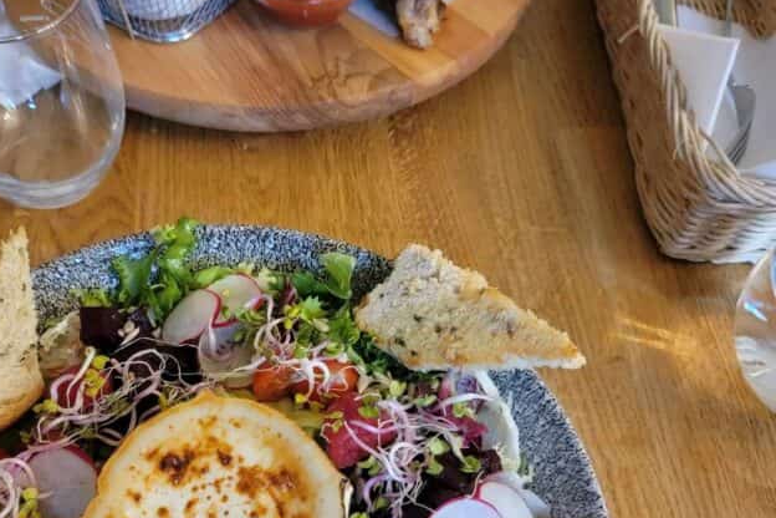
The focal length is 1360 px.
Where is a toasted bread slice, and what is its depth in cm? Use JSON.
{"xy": [457, 319], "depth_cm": 48.3}
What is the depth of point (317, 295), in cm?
51.2
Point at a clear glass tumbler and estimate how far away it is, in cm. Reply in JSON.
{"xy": [23, 71], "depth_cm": 52.8}
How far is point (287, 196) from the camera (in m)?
0.598
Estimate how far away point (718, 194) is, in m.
0.525
